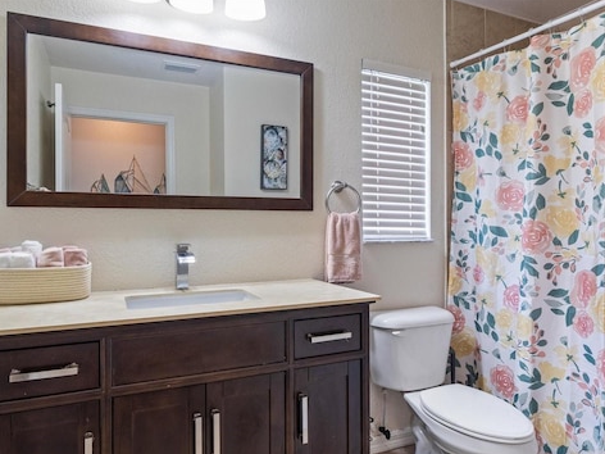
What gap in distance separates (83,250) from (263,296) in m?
0.69

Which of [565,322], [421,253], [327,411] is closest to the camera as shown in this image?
[327,411]

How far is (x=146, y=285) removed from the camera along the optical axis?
5.69 feet

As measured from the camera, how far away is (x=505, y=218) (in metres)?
2.07

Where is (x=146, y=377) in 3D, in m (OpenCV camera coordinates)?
(-0.47, 0.46, 1.25)

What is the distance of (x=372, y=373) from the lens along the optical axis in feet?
6.72

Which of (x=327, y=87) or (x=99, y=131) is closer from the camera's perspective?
(x=99, y=131)

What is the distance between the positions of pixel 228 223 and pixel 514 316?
4.74 ft

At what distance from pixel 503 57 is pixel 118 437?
230 cm

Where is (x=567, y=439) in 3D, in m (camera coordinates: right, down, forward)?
(1.15, 0.92, 1.81)

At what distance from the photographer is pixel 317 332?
151 centimetres

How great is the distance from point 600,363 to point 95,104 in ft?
7.39

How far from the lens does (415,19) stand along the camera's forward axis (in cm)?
231

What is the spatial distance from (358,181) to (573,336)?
1176mm

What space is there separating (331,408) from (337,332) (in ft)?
0.91

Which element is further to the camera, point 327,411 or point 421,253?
point 421,253

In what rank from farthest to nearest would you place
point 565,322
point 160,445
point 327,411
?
point 565,322, point 327,411, point 160,445

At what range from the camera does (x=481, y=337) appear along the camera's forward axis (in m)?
2.21

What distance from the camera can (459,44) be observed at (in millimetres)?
2419

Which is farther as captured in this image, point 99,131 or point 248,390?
point 99,131

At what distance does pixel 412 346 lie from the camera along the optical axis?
6.59ft

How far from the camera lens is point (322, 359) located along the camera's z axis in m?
1.51

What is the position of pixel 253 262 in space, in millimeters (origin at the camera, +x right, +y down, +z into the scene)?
(-230, 164, 1919)
